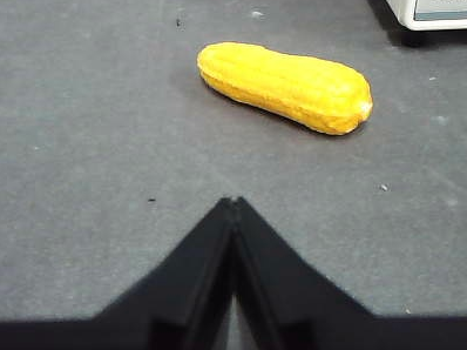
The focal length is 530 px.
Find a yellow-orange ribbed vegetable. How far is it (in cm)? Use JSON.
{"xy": [323, 94], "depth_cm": 32.7}
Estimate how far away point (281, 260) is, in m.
0.096
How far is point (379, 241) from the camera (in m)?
0.274
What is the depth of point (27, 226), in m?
0.294
